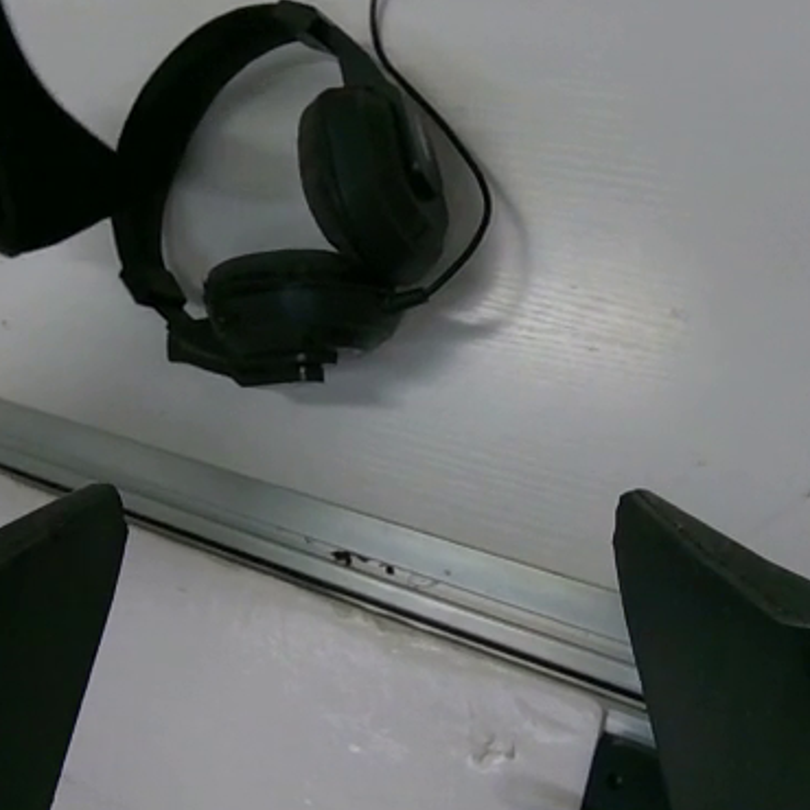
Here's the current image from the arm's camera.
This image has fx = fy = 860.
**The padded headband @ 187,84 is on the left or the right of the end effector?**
left

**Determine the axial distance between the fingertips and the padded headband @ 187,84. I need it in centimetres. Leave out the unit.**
32.5

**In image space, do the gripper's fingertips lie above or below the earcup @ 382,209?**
below

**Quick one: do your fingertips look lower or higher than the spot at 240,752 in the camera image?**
higher

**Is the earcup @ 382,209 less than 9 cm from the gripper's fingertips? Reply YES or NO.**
NO

